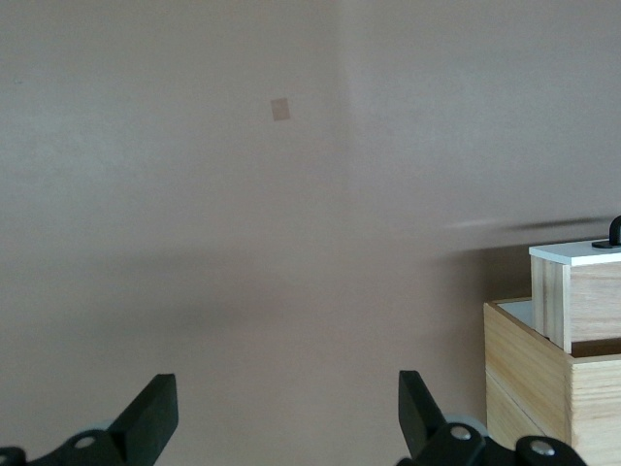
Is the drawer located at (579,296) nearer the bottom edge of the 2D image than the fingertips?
no
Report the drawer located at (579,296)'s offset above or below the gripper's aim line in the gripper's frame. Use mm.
34 mm down
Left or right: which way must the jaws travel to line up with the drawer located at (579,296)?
right
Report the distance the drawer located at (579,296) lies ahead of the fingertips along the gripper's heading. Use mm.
282 mm
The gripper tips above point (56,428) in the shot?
yes
